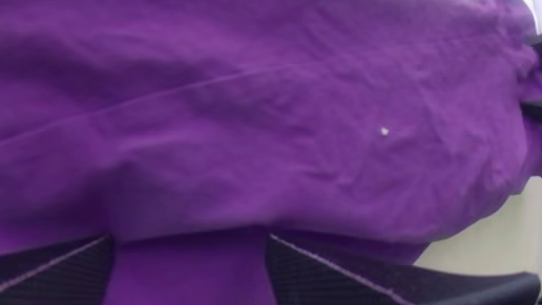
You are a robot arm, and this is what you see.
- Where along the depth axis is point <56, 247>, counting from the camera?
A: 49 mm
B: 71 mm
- B
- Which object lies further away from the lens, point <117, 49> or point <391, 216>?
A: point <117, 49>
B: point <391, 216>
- B
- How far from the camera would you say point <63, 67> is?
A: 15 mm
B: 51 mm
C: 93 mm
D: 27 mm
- C
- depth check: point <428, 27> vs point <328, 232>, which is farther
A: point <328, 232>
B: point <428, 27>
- B
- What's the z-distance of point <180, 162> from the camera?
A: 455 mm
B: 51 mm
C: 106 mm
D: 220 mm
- C
